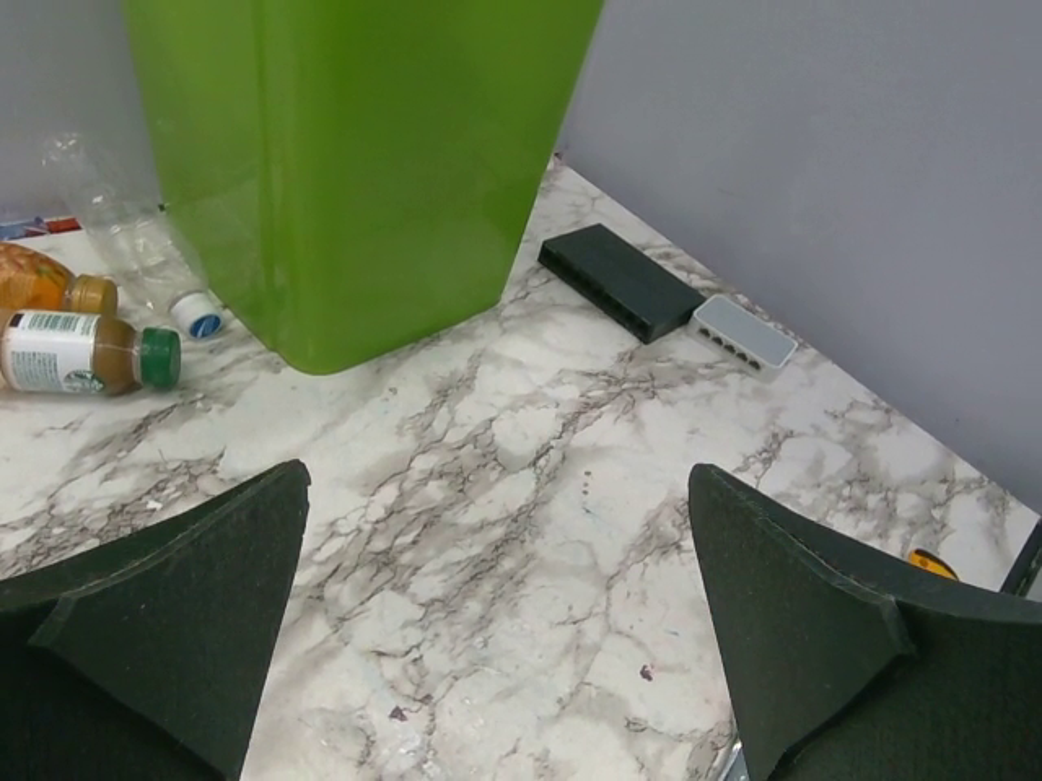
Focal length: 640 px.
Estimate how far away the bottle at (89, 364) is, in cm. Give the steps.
Physical span ≈ 5.1 cm
Endpoints: (88, 392), (91, 314)
Span in pixels = √((91 − 88)² + (392 − 314)²) = 78 px
Distance = focal length × physical span / span in pixels = 640 × 5.1 / 78 = 41.8 cm
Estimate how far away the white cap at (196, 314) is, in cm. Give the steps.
Physical span ≈ 3.3 cm
Endpoints: (181, 299), (214, 332)
Span in pixels = √((214 − 181)² + (332 − 299)²) = 47 px
Distance = focal length × physical span / span in pixels = 640 × 3.3 / 47 = 44.9 cm
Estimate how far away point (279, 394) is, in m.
0.476
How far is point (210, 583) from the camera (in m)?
0.103
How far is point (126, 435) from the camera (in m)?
0.418
